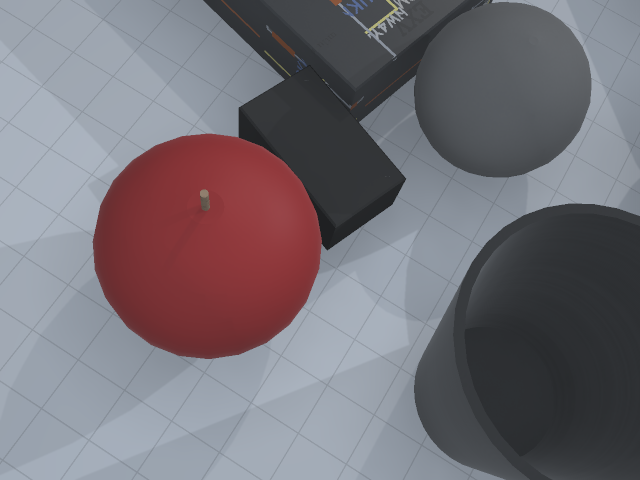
What's the distance to the cup seen at column 542, row 351 from the camera position? Measure in centimetres. Round it. Leave out the unit.
27
Give me the depth of the ball seen at column 502, row 89. Measure in centimetres. Round it. Leave out the unit.
25
Find the distance between the box seen at column 323, row 152 and the camera. Measure in centimetres. Round it. Leave out the unit.
27
Determine whether pixel column 299, row 246 is positioned at a distance of less than 9 cm from the camera.
No.
Report the depth value at pixel column 259, row 369. Measure in centimetres. Round it. Leave out the unit.
27
